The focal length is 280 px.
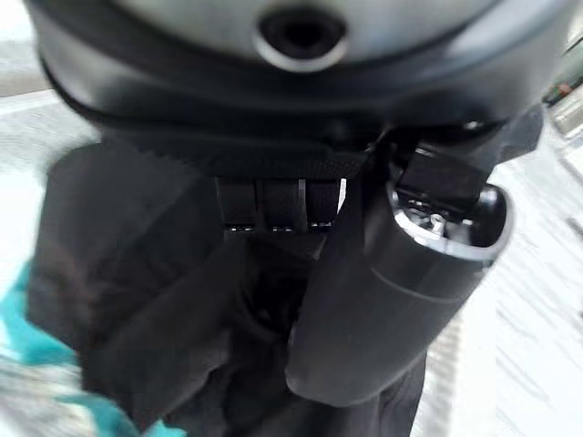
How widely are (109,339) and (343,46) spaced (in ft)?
0.56

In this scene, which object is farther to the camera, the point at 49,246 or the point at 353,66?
the point at 49,246

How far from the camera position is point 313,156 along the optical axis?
65 millimetres

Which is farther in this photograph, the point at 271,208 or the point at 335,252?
the point at 271,208

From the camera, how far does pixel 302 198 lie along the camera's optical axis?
107 millimetres

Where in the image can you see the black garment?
[155,300]

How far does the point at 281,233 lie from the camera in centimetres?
11.7

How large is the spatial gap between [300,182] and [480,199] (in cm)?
5.8

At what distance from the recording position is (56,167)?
0.20m

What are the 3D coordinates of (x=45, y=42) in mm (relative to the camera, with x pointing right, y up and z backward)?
(-41, 29, -42)

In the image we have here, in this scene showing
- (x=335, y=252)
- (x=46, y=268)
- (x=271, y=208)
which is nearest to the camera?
(x=335, y=252)

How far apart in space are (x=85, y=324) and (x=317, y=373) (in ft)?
0.45

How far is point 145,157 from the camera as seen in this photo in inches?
8.27

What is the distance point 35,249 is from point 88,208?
37 mm

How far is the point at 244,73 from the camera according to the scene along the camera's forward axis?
4.3 cm

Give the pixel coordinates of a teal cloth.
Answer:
[37, 350]

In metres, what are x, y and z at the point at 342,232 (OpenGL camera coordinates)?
(0.009, -0.001, -0.064)

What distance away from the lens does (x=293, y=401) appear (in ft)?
0.45

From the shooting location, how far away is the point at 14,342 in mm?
141
